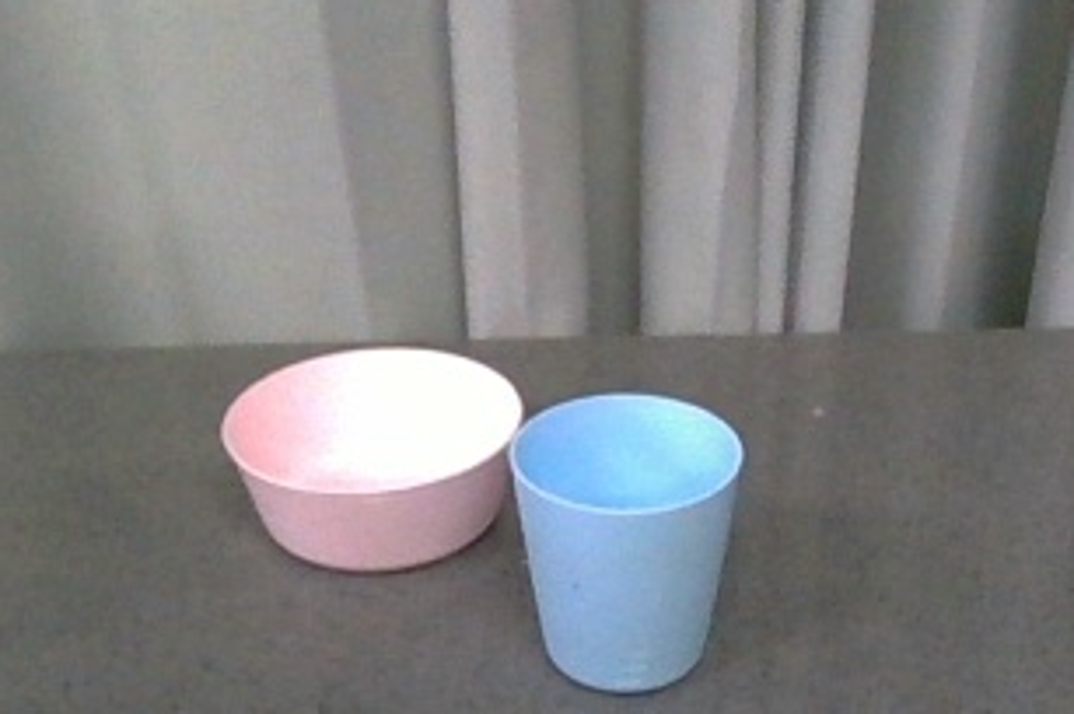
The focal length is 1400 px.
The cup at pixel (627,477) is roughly 2.6 inches across.
